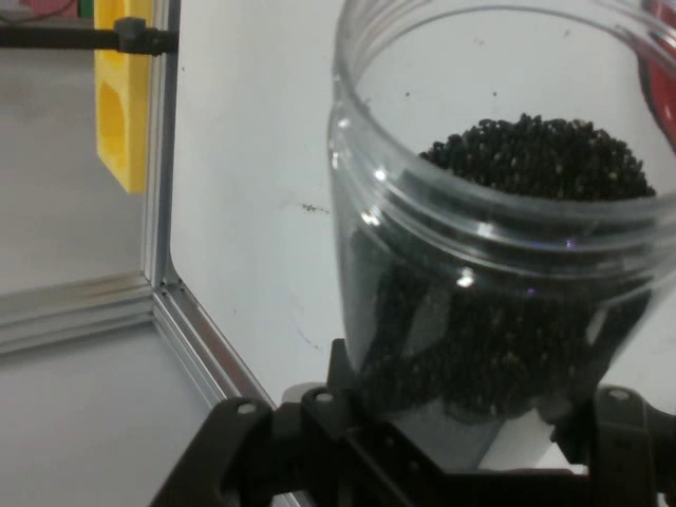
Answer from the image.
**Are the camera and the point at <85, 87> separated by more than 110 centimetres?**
Yes

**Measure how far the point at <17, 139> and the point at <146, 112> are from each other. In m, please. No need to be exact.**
0.59

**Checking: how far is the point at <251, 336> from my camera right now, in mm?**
637

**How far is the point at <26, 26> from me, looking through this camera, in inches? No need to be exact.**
24

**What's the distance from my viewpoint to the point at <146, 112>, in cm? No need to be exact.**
85

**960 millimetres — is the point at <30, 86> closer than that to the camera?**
No

